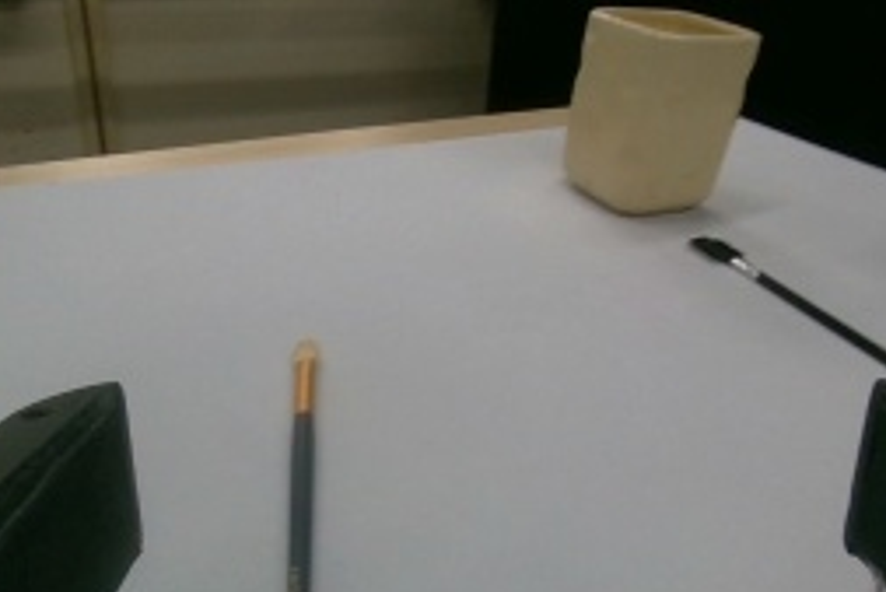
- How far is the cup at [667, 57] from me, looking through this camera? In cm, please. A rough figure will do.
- 43 cm.
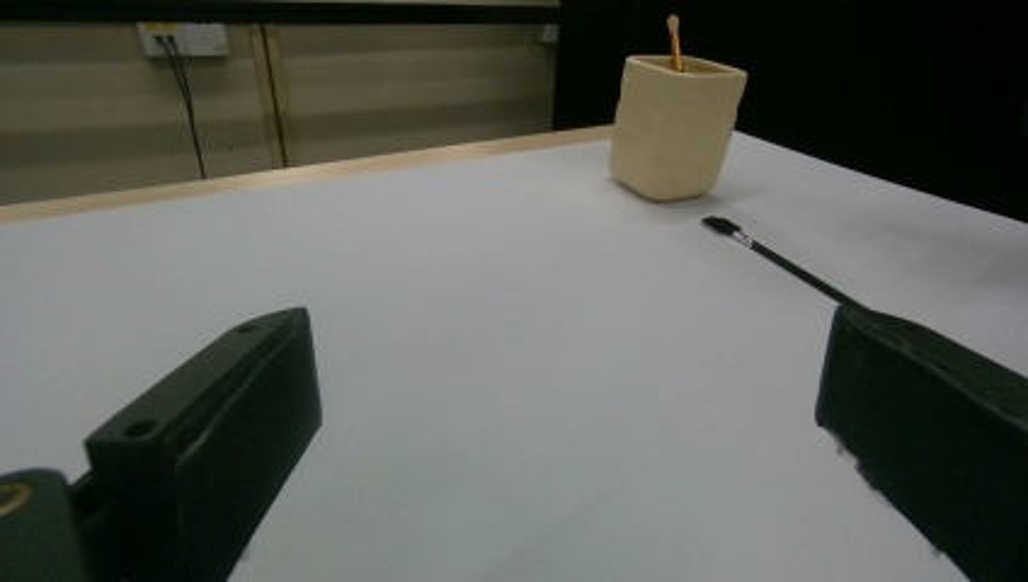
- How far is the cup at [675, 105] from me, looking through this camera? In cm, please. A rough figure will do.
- 42 cm.
